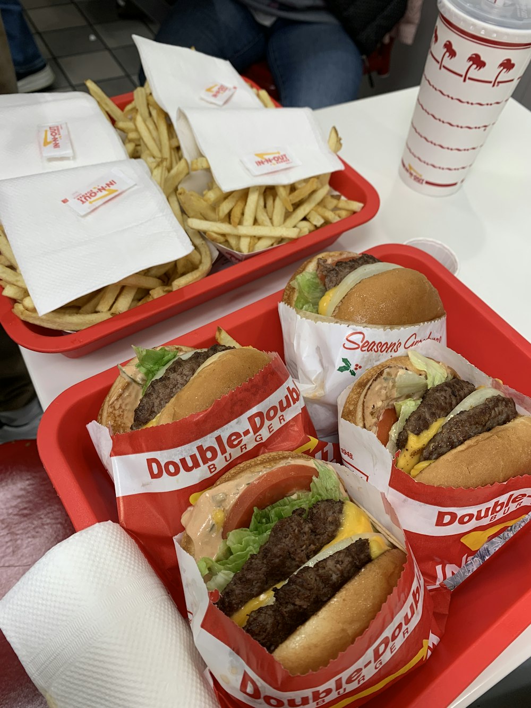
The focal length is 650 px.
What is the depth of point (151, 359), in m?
0.383
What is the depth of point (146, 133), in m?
0.513
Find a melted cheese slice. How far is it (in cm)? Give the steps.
Position in the image: (344, 531)
Endpoints: (232, 620), (369, 521)
Size in the image = sqrt((369 - 232)^2 + (620 - 521)^2) = 169 px
Actual size ≈ 8.5 cm
Depth = focal length * actual size / size in the image = 650 * 8.5 / 169 = 32.7 cm
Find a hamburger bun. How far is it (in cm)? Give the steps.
Position in the image: (342, 603)
Endpoints: (259, 457), (350, 643)
Size in the image = sqrt((350 - 259)^2 + (643 - 457)^2) = 207 px
Actual size ≈ 9.4 cm
Depth = focal length * actual size / size in the image = 650 * 9.4 / 207 = 29.5 cm
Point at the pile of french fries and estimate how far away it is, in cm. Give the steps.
Position in the image: (265, 210)
Endpoints: (188, 218), (360, 202)
Size in the image = sqrt((360 - 188)^2 + (218 - 202)^2) = 173 px
Actual size ≈ 12.7 cm
Depth = focal length * actual size / size in the image = 650 * 12.7 / 173 = 47.7 cm
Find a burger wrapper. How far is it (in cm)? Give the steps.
Position in the image: (199, 459)
Endpoints: (119, 516), (295, 389)
Size in the image = sqrt((295 - 119)^2 + (516 - 389)^2) = 217 px
Actual size ≈ 11.8 cm
Depth = focal length * actual size / size in the image = 650 * 11.8 / 217 = 35.3 cm
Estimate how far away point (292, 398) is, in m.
0.377
